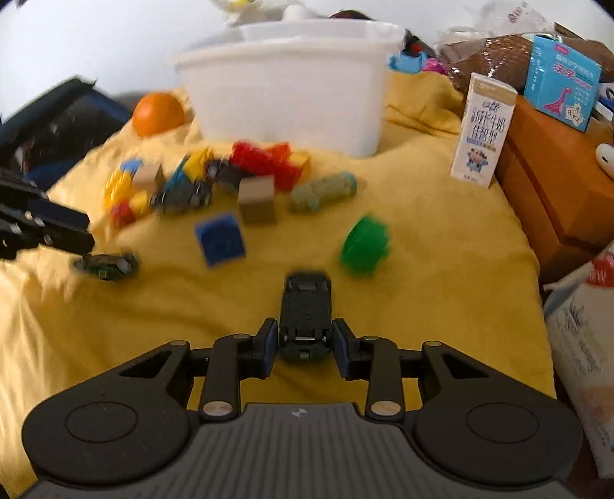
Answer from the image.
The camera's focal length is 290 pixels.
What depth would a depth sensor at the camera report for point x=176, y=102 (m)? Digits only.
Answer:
0.354
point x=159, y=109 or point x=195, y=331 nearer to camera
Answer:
point x=195, y=331
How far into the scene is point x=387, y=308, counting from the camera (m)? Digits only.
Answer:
0.172
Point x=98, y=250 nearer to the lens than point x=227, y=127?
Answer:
Yes
